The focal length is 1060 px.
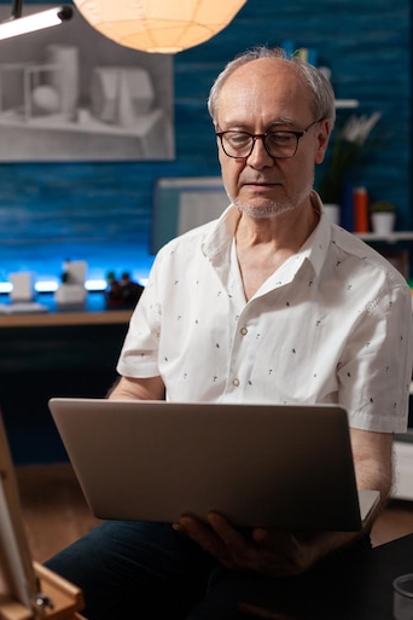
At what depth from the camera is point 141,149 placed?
478 centimetres

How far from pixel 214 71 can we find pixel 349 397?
3.24 metres

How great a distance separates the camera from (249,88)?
76.8 inches

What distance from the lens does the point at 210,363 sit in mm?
1966

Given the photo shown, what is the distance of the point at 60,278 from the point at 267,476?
10.8 ft

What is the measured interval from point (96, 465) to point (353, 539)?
0.43 m

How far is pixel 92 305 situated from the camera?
4.37 meters

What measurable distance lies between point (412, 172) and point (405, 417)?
3.19m

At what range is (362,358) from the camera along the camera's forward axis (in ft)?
5.99

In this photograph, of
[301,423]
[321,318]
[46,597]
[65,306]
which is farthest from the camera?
[65,306]

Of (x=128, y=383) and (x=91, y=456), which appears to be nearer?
(x=91, y=456)

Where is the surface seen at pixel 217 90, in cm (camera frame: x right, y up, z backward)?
(2, 42, -203)

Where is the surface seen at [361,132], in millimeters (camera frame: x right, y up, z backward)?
(693, 793, -4745)

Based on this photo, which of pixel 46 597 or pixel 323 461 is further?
pixel 323 461

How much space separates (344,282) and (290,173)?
0.23m

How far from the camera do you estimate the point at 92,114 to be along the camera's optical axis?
4708 millimetres

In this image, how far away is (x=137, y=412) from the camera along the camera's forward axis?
142cm

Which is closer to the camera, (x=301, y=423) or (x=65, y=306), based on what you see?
(x=301, y=423)

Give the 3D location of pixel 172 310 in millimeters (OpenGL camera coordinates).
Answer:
(-67, 0, -2074)

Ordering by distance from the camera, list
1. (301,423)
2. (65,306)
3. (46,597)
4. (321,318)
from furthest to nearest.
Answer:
(65,306)
(321,318)
(301,423)
(46,597)

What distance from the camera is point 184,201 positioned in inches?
184

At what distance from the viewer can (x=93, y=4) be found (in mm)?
2515

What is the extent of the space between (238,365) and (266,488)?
509 millimetres
